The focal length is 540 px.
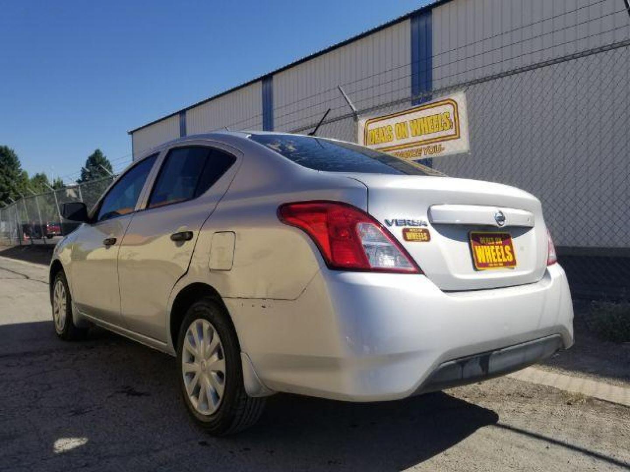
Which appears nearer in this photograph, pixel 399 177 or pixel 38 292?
pixel 399 177

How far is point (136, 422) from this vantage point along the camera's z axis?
122 inches

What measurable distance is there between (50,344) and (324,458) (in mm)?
3433

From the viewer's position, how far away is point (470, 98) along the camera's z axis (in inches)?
487

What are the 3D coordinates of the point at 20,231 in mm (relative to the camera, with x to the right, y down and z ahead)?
(-11684, -182, 21531)

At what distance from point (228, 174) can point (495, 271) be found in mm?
1530

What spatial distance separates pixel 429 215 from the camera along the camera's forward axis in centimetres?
247

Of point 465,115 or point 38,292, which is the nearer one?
point 465,115

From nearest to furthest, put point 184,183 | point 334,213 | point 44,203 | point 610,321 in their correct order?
point 334,213 < point 184,183 < point 610,321 < point 44,203

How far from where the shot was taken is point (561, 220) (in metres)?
11.3

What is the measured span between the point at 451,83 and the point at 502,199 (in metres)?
11.8

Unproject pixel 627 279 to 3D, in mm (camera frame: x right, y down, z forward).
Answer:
(4808, 670, 8352)

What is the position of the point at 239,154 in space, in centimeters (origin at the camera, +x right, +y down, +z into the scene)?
(-42, -46, 307)

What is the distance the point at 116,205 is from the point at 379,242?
2.71m

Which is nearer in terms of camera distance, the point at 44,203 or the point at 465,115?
the point at 465,115

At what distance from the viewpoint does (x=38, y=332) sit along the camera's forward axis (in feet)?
18.1

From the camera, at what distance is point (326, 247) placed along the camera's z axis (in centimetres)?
232

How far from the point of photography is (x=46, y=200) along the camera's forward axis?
1894 cm

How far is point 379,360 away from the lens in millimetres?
2207

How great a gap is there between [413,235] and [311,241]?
454 millimetres

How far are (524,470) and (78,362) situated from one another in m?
3.42

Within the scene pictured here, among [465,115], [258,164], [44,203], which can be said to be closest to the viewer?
[258,164]

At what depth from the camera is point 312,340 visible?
2.31 m
